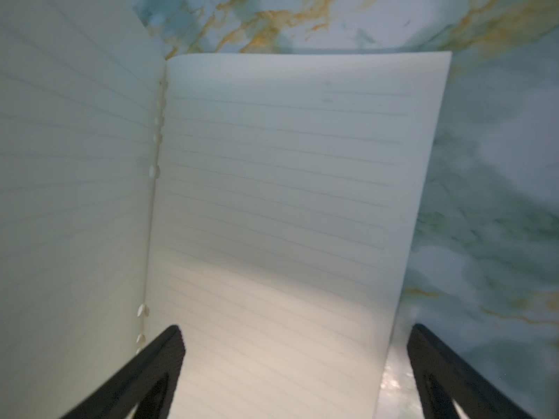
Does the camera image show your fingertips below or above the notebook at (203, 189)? The fingertips appear below the notebook at (203, 189) in the camera image.
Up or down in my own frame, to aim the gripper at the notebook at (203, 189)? Shift up.
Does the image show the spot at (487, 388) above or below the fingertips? The spot at (487, 388) appears below the fingertips in the image.
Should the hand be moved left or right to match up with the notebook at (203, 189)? Left, as far as I can tell.
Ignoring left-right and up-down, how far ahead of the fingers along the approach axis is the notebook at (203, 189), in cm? 6.2 centimeters from the fingertips.
